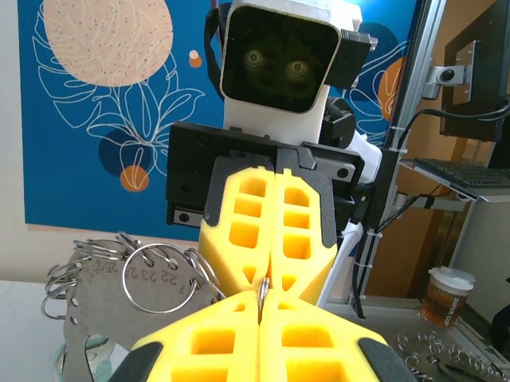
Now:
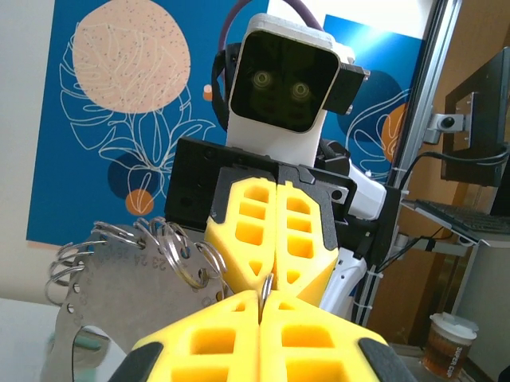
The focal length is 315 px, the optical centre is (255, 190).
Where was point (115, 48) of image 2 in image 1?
[90, 16]
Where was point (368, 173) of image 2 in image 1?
[365, 135]
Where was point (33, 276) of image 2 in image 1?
[37, 258]
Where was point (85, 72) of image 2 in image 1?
[61, 45]
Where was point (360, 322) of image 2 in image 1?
[361, 282]
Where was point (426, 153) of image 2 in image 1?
[425, 111]
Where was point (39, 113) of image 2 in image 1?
[18, 92]
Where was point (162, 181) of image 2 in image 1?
[156, 156]
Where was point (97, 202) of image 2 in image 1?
[91, 181]
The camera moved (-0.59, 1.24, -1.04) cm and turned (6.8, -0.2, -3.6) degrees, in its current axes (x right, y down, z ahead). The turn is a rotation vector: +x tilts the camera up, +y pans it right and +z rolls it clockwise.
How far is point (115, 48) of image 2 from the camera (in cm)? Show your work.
Same point in image 1: (90, 16)
Lens distortion: small
Without the rotation = (90, 16) rotated by (-6.8, 0.2, 3.6) degrees = (110, 53)
Parallax in x = 110 - 115 = -5 px, too small to triangulate
Depth ≈ 64.5 cm
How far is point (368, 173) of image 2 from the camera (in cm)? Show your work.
Same point in image 1: (365, 135)
Lens distortion: small
Without the rotation = (365, 135) rotated by (-6.8, 0.2, 3.6) degrees = (367, 180)
Parallax in y = 180 - 173 = 7 px, too small to triangulate
Depth ≈ 70.4 cm
